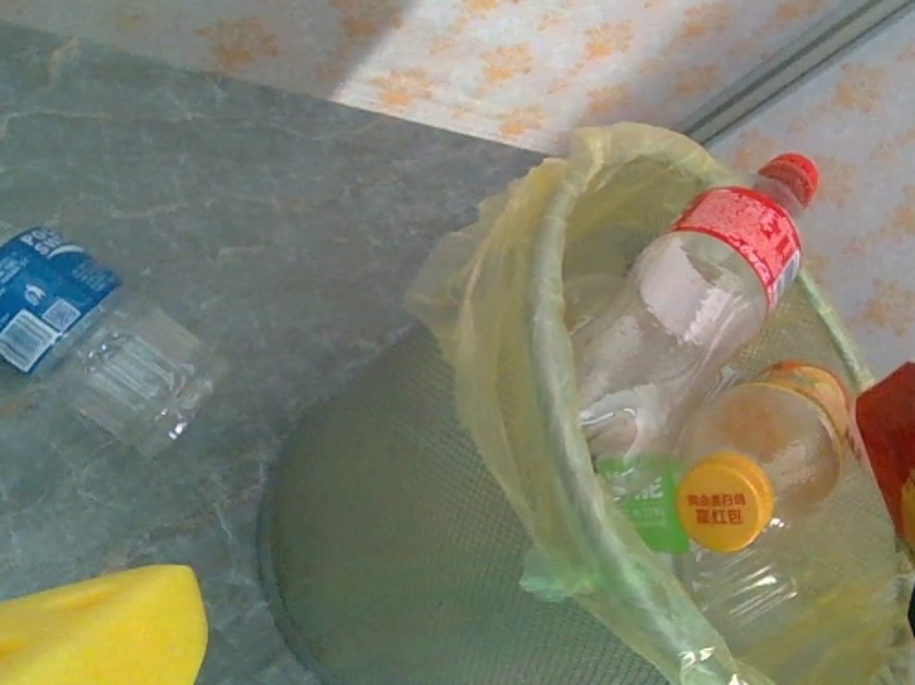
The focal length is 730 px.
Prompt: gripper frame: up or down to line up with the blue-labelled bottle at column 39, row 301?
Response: down

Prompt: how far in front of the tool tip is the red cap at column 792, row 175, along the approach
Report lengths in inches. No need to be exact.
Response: 12 in

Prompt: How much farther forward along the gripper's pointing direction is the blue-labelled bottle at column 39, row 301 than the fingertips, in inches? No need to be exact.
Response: 9 in

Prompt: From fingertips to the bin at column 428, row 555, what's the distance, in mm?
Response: 222 mm

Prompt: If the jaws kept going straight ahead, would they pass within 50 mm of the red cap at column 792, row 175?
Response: no

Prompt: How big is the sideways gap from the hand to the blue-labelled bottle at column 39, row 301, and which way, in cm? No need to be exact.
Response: left 24 cm

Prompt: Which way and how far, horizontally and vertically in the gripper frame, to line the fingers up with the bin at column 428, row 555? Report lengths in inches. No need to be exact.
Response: left 2 in, down 6 in

